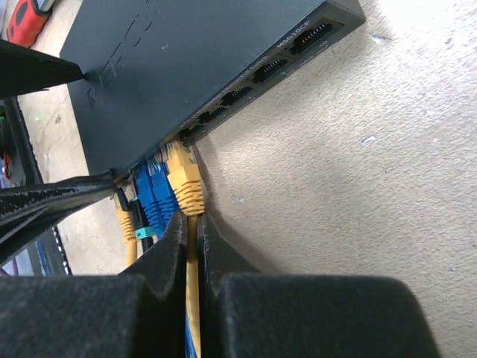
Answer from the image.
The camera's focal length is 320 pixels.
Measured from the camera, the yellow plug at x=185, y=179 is 14.0cm away.
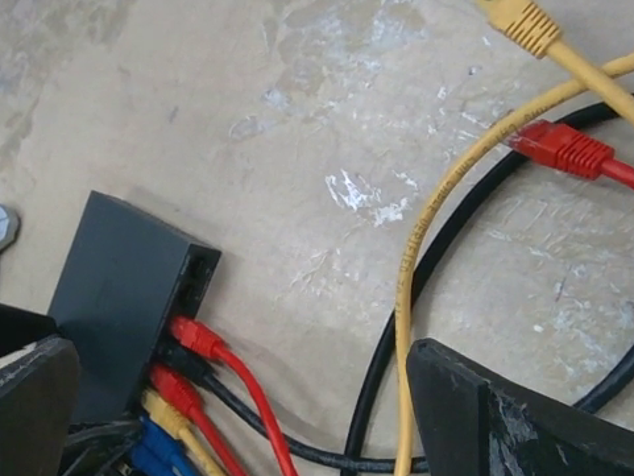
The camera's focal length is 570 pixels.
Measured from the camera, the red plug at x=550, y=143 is 19.4cm away.
